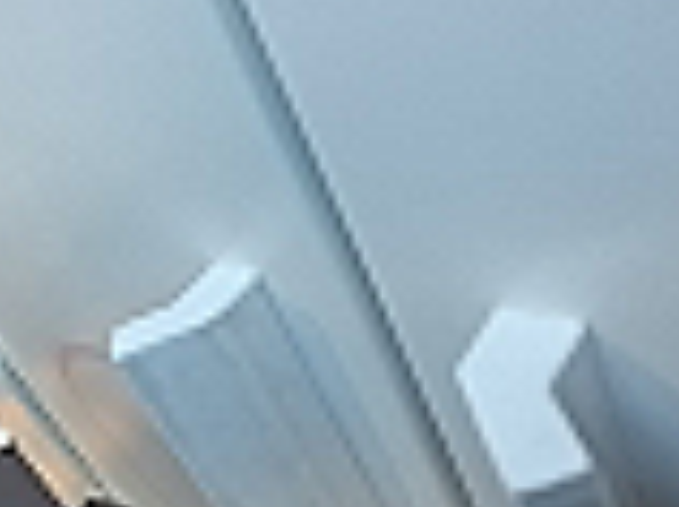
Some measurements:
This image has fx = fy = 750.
Between pixel (391, 296) and pixel (597, 253), the nearer to the camera turns out to be pixel (597, 253).
Of pixel (485, 141) and pixel (365, 382), the more distant from the viewpoint is pixel (365, 382).
Of the pair pixel (116, 476) and pixel (322, 442), the one farther out is pixel (116, 476).
A string stretched from pixel (365, 382) to pixel (116, 476) would measure 269mm.
The distance from the camera to pixel (614, 227) comes out to 98mm.
